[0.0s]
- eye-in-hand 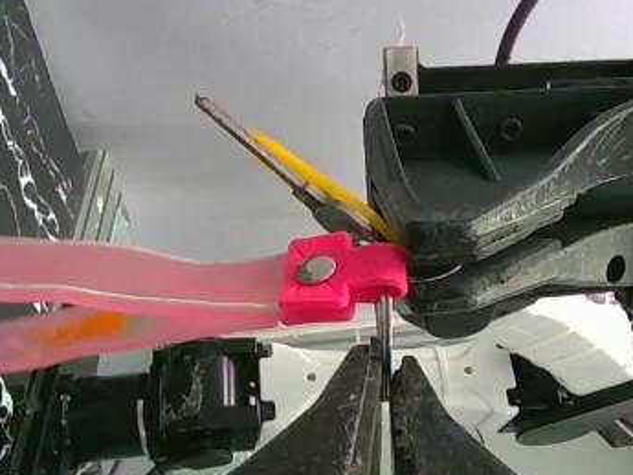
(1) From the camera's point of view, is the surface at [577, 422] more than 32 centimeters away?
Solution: Yep.
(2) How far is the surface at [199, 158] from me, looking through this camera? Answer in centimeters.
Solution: 72.7 centimeters.
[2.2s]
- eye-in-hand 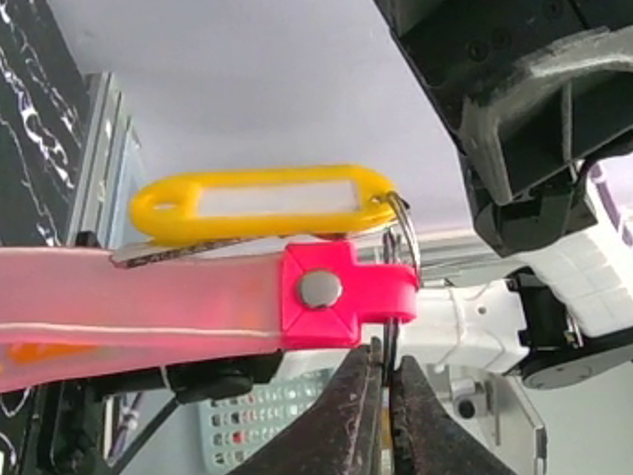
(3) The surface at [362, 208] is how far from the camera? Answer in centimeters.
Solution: 12.8 centimeters.
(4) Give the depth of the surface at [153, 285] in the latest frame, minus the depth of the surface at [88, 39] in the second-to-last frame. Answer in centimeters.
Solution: -50.2 centimeters.
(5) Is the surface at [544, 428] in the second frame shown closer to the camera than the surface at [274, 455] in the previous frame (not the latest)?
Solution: Nope.
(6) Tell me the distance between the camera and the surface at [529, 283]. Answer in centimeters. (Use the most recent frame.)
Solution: 55.4 centimeters.
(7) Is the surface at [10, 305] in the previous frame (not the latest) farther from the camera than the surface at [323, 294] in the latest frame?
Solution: Yep.
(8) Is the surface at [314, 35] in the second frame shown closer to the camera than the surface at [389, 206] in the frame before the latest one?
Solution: Nope.
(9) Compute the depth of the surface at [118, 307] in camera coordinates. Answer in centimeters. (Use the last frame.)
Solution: 12.4 centimeters.
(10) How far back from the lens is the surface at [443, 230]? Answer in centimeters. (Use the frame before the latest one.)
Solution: 13.0 centimeters.
